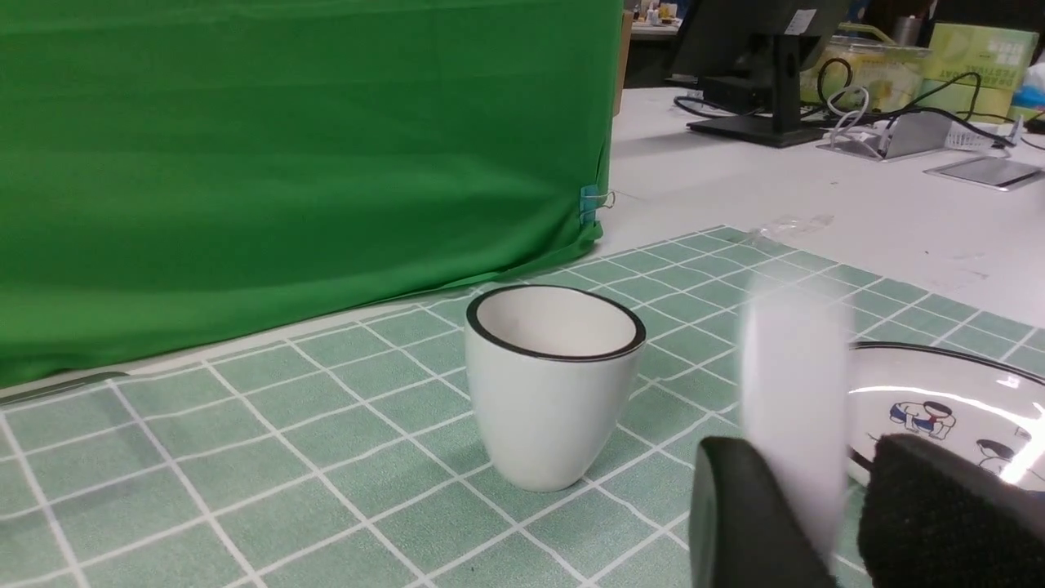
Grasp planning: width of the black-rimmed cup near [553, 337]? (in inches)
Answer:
roughly 2.7 inches
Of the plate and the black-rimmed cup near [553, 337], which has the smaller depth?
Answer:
Pretty sure it's the black-rimmed cup.
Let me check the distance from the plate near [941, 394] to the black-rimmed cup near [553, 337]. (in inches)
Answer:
Approximately 10.0 inches.
